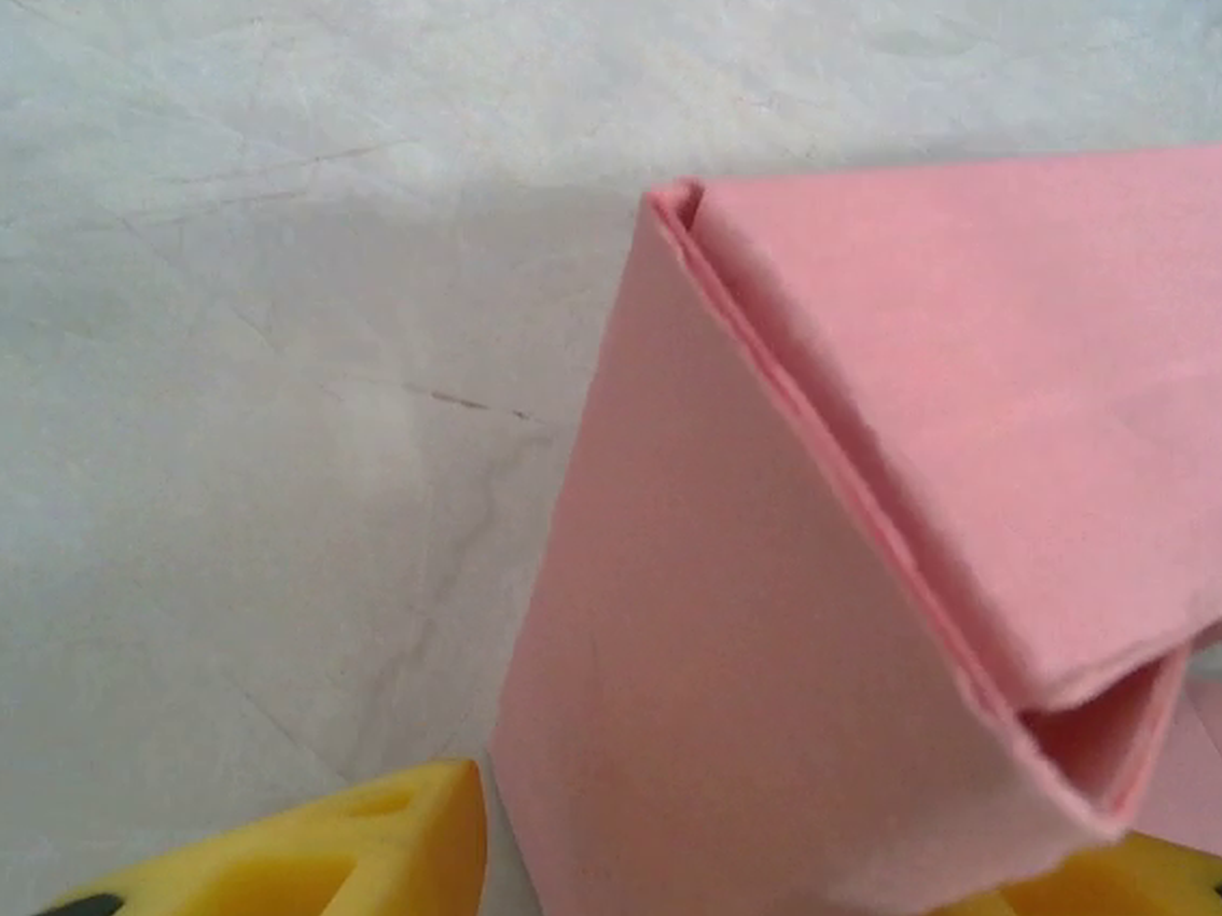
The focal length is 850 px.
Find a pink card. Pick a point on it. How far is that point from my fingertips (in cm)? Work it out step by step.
Where the fingertips would meet: pixel (662, 808), depth ~ 9.3 cm
Pink card: pixel (949, 442), depth ~ 4.8 cm
Ahead = object depth - fingertip depth = 4.8 - 9.3 = -4.5 cm
Right of the fingertips ~ 1.6 cm
Down from the fingertips ~ -3.8 cm
Distance = sqrt(ahead**2 + right**2 + down**2) = sqrt((-4.5)**2 + 1.6**2 + (-3.8)**2) = 6.1 cm
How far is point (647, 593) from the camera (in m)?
0.068
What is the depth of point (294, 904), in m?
0.072
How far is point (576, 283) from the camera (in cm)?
17.3
